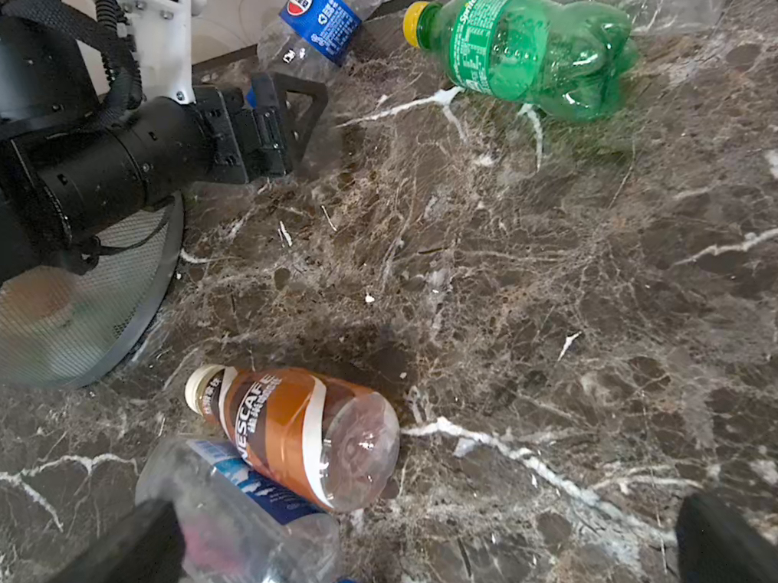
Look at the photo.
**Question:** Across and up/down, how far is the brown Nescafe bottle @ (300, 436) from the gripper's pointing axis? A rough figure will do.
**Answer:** The gripper should go 6 centimetres left and 11 centimetres down.

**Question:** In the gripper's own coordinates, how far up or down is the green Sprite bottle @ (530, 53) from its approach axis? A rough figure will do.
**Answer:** The up/down move of the end effector in its own frame that lines it up with the green Sprite bottle @ (530, 53) is 4 centimetres up.

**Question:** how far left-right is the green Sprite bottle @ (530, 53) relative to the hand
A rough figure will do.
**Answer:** It comes to 6 centimetres right.

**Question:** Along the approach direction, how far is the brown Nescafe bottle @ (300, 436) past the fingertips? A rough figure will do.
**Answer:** Approximately 12 centimetres.

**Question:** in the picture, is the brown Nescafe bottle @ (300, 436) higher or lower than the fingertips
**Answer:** In the picture, the brown Nescafe bottle @ (300, 436) appears higher than the fingertips.

